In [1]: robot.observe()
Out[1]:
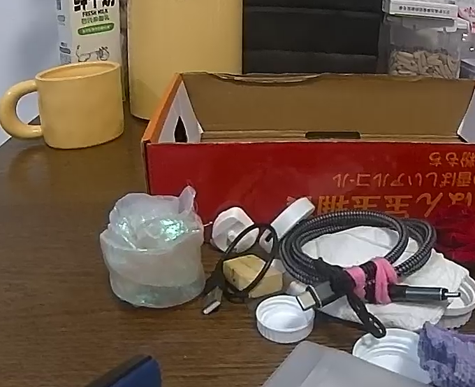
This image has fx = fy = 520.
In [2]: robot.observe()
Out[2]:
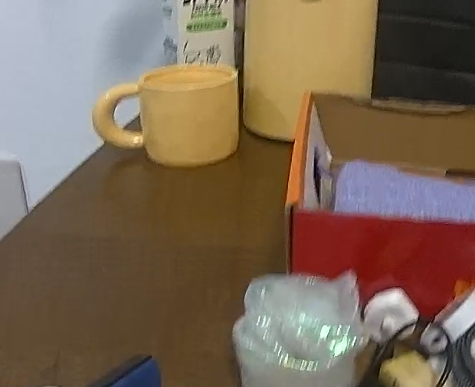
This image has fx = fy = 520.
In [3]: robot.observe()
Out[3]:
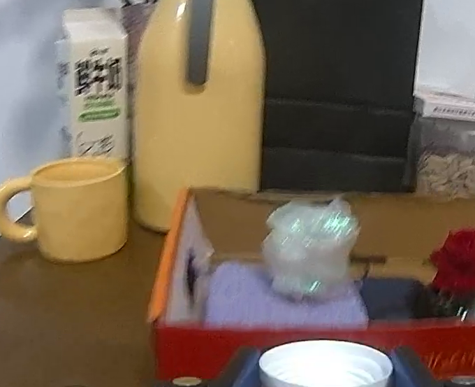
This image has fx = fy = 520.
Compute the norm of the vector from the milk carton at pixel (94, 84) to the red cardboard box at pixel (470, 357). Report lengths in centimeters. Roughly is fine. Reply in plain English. I get 50 cm.
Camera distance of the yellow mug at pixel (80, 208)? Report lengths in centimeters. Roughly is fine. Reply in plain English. Close to 47 cm.
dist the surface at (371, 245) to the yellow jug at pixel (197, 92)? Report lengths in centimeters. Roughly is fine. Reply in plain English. Just about 22 cm.
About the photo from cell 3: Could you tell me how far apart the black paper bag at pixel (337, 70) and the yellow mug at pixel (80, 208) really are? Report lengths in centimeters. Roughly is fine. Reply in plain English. It comes to 36 cm.
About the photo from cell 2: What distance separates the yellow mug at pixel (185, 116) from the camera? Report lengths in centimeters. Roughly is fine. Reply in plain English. About 47 cm.
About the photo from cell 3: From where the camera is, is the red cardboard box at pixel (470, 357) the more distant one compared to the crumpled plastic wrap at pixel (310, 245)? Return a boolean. False
